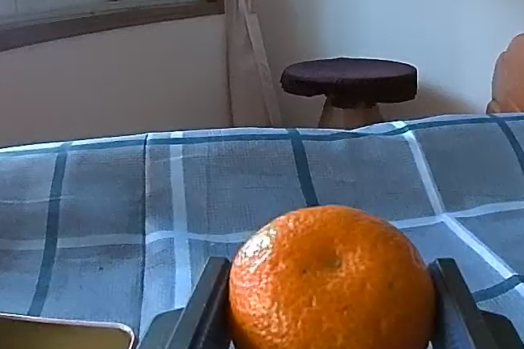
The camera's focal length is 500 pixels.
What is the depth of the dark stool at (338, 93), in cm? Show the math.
True span ≈ 57.6 cm
Opposite edges: (286, 93), (417, 93)
Span in the image = 417 - 286 = 131 px
Distance = focal length * true span / span in the image = 500 * 57.6 / 131 = 219.8 cm
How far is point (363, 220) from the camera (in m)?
0.108
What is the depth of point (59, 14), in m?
1.403
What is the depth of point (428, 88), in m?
2.573
